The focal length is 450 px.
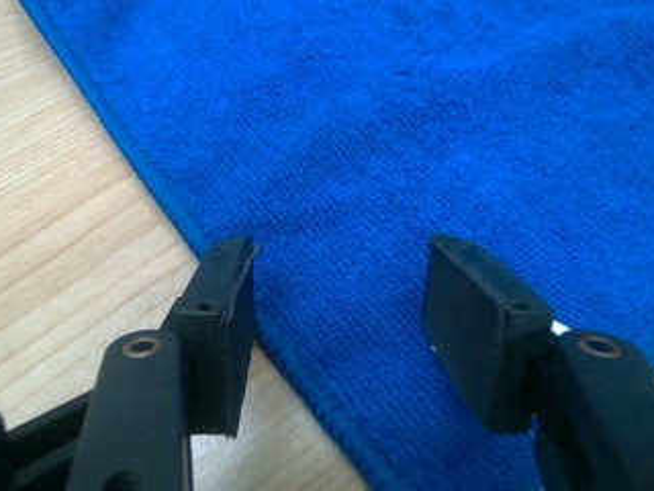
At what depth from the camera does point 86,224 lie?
0.418 feet

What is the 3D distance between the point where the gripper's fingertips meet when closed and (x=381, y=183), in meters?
0.03

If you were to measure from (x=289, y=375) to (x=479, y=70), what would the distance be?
0.11 metres

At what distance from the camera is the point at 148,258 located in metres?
0.12

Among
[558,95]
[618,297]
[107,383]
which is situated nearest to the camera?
[107,383]

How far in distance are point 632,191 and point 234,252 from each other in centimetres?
9.9

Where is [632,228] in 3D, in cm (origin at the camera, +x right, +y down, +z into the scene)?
(7.7, -0.4, 11.8)

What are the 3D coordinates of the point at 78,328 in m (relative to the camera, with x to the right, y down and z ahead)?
(-0.067, 0.022, 0.114)

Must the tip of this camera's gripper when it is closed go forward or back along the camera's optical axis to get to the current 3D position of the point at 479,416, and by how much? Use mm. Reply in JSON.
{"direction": "back", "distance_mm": 36}

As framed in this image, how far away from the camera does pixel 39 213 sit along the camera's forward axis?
129 millimetres

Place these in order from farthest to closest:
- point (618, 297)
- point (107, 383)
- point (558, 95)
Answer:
point (558, 95), point (618, 297), point (107, 383)

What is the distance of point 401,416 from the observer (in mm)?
94

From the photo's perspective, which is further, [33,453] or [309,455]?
[309,455]

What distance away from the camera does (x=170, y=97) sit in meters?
0.15

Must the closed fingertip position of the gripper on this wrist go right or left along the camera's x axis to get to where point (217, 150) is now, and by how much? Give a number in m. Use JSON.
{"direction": "left", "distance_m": 0.036}

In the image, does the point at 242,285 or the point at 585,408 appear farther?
the point at 242,285

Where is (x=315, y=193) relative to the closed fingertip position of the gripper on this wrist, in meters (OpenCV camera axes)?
(-0.004, -0.021, 0.002)

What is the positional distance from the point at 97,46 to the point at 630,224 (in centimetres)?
17.9

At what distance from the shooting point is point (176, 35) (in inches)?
6.21

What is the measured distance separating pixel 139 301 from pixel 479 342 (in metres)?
0.09

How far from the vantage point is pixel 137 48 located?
15.6 cm

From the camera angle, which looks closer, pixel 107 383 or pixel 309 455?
pixel 107 383

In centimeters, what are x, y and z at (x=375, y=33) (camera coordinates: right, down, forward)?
(1.6, -7.4, 15.7)

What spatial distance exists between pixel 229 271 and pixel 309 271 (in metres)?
0.03

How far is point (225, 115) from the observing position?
0.14 m

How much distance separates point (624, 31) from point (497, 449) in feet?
0.47

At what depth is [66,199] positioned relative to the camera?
0.13m
